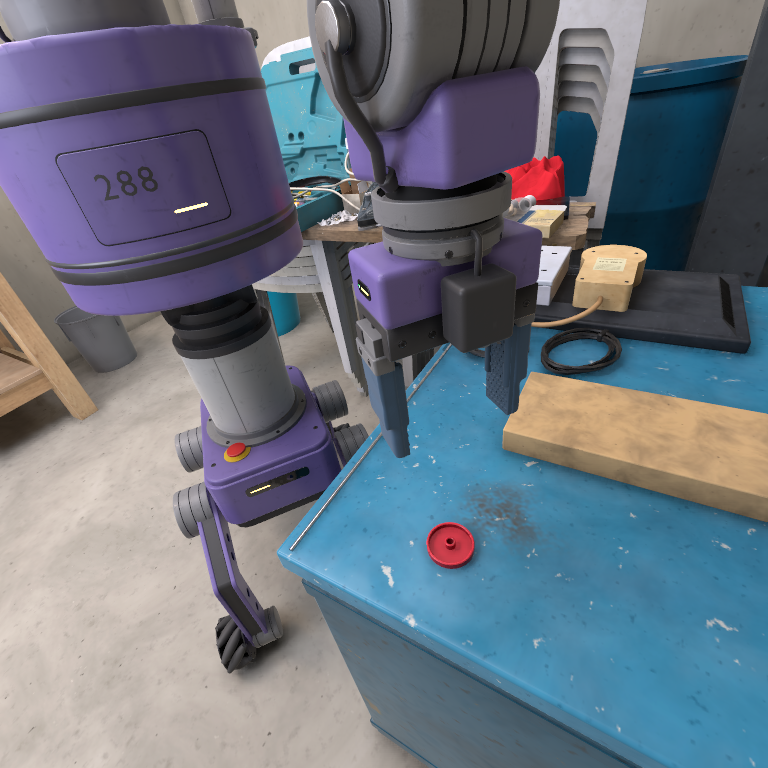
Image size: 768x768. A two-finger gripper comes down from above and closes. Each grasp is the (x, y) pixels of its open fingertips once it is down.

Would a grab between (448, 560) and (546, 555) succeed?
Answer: No

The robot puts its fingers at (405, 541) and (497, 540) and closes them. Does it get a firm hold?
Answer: Yes

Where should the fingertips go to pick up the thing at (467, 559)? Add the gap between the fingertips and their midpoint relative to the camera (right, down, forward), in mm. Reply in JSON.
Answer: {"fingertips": [[414, 547], [487, 545]], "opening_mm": 64, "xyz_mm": [59, 144, 365]}

